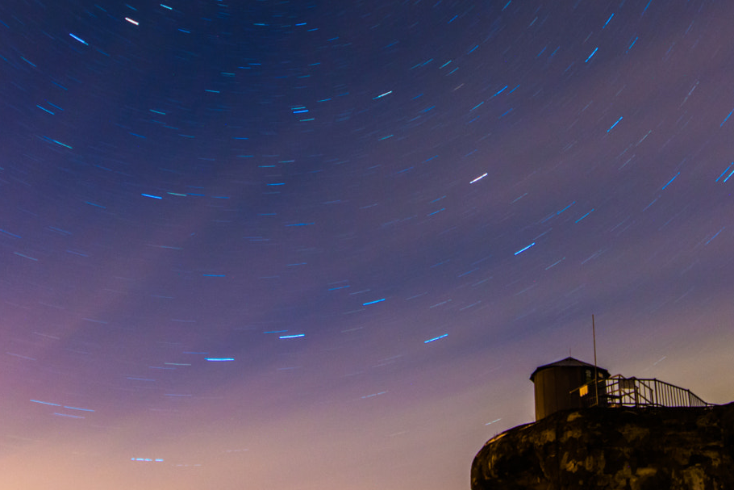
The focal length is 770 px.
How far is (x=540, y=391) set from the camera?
135 ft

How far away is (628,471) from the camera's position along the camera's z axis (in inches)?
1234

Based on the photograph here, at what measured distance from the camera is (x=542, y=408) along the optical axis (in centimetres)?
4065

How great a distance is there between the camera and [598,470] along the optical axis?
3159 centimetres

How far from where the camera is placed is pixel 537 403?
4131 centimetres

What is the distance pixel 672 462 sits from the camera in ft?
102

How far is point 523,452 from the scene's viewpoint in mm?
35601

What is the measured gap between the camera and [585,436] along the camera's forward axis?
3250 centimetres

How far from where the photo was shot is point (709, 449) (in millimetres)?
31146
